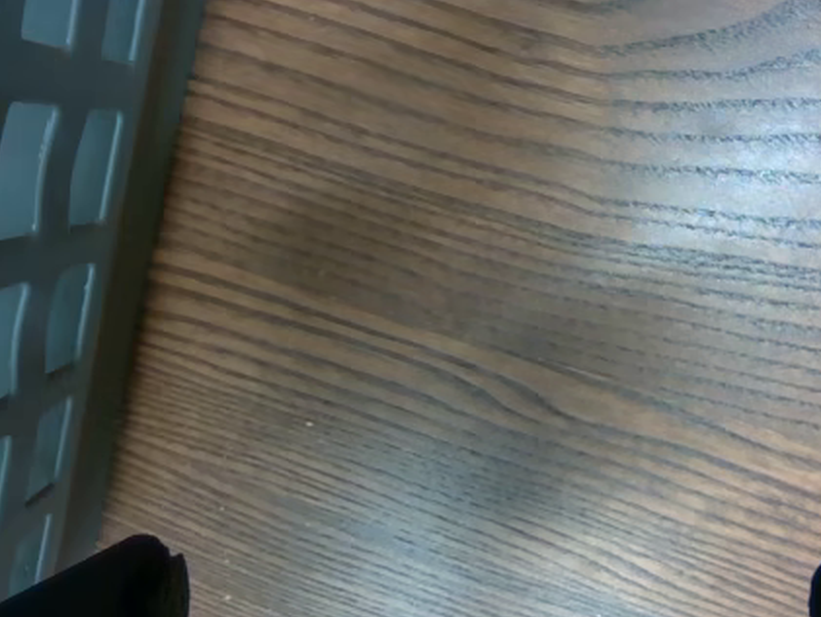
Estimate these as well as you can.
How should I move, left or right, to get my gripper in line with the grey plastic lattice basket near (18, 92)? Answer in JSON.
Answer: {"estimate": "left"}
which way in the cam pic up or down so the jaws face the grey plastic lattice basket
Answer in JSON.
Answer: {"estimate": "up"}
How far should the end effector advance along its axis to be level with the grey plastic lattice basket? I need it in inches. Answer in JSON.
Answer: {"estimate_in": 1.7}
